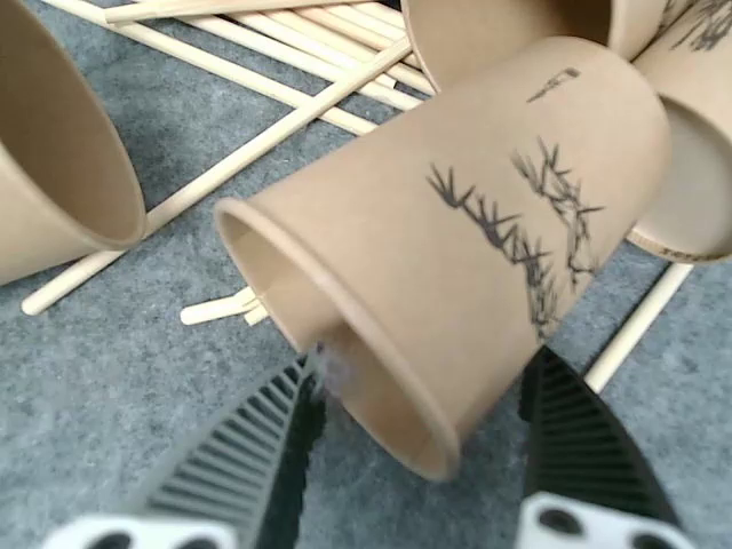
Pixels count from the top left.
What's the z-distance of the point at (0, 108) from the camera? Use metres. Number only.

0.142

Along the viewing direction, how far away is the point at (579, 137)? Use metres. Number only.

0.107

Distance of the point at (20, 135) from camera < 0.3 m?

yes

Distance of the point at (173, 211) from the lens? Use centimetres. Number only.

16.4

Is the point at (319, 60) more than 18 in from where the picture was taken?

no

